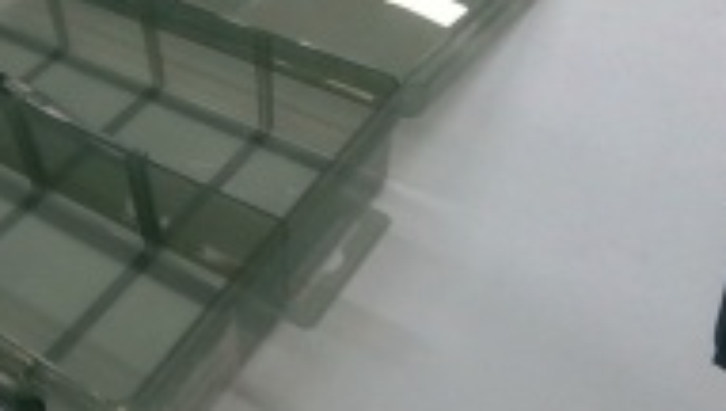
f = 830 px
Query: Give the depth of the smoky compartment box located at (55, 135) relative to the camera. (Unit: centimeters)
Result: about 23.9 centimeters
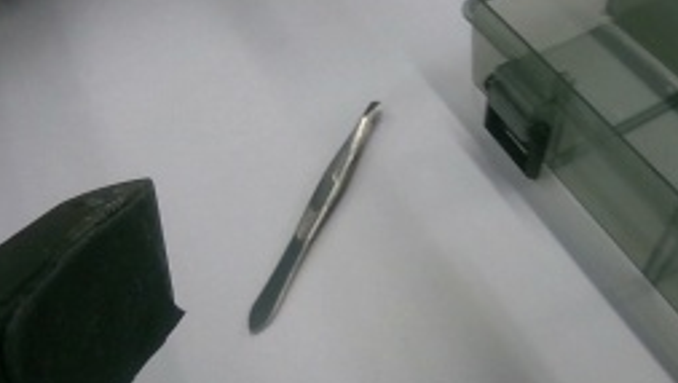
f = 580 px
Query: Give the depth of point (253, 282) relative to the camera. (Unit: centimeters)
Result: about 18.2 centimeters
